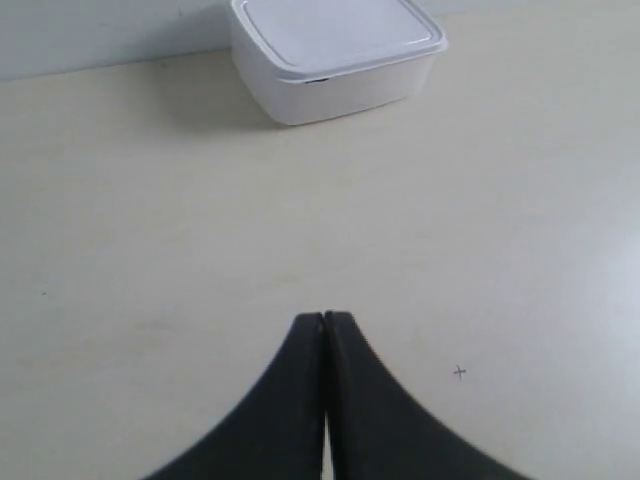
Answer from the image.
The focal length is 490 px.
Quick check: how far is the point at (x=629, y=346) from the point at (x=226, y=433)? I need it in cm. Answer in JSON.
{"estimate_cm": 38.6}
From this vantage point, how far off is the point at (x=261, y=417)? I need it in cm. Answer in JSON.
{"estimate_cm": 7.3}
Compute the depth of the point at (x=371, y=331) in camera coordinates. I need it in cm. Answer in JSON.
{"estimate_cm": 34.0}
Would you say the point at (x=113, y=257) sits under 50cm away from the camera? Answer in JSON.
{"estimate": true}
Which of the point at (x=45, y=300) and the point at (x=126, y=459) is at the greater distance from the camera? Answer in JSON.
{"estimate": "point at (x=45, y=300)"}
